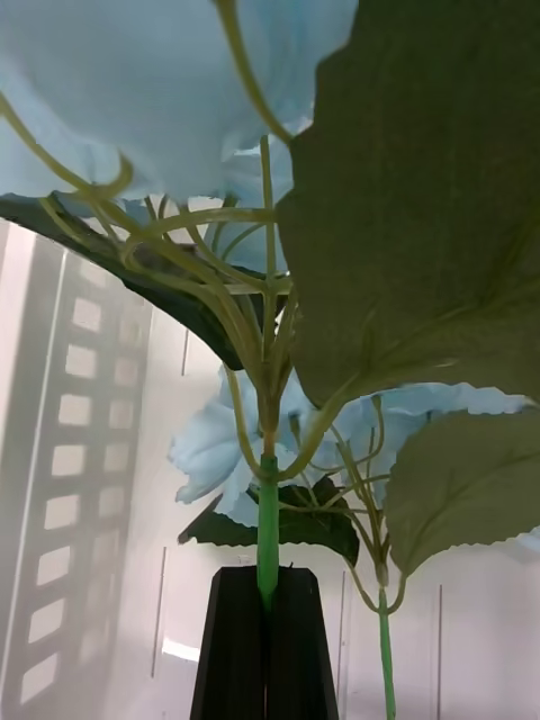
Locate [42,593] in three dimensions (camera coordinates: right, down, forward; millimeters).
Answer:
(-106, 110, 206)

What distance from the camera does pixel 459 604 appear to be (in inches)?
9.13

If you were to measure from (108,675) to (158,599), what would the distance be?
51 mm

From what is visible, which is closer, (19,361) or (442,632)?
(19,361)

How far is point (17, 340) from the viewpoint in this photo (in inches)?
7.46

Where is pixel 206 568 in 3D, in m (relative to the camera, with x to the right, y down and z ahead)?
(-0.036, 0.123, 0.259)

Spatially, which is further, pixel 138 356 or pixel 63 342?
pixel 138 356

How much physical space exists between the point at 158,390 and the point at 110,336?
0.163ft

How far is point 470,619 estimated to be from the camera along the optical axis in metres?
0.230

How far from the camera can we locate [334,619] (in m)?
0.243

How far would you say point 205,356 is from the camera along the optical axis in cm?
28.1

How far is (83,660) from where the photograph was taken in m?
0.237

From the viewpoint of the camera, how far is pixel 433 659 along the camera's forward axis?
23.0 cm

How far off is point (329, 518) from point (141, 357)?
0.151 m

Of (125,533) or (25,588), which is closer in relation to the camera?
(25,588)

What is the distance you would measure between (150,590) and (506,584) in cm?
20.0

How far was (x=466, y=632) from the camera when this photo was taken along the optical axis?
229mm

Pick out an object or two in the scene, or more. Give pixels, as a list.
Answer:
- blue flower [169,79]
